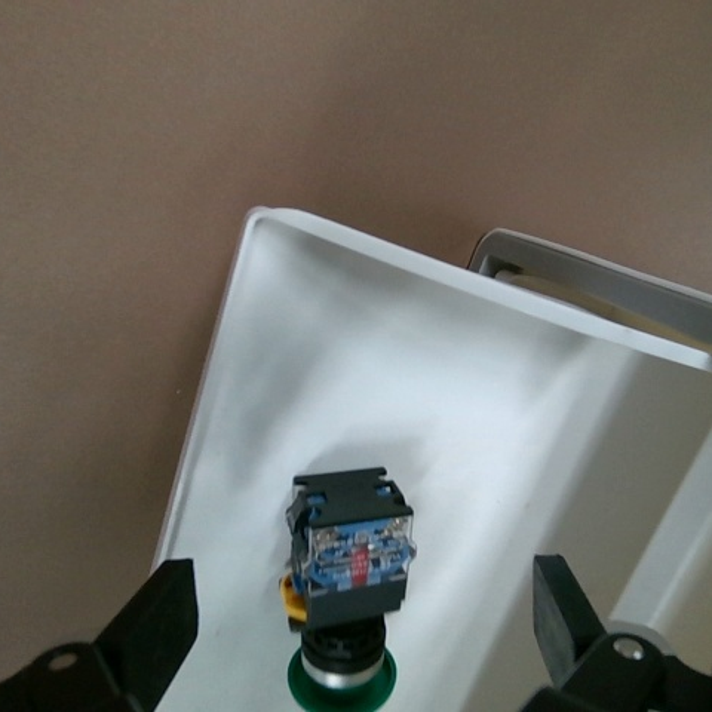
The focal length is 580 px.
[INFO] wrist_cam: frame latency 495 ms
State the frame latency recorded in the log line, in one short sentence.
The frame latency recorded is 495 ms.
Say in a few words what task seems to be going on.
Picking up or placing a push-button switch
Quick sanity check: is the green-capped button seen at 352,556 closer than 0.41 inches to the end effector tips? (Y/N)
N
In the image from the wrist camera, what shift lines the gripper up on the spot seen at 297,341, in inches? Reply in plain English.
Shift 0.9 inches to the left and 2.5 inches up.
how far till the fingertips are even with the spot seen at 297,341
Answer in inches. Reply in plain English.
Still 0.9 inches.
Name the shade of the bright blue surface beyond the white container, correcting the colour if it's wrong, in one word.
Brown
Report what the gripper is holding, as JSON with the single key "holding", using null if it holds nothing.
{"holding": null}
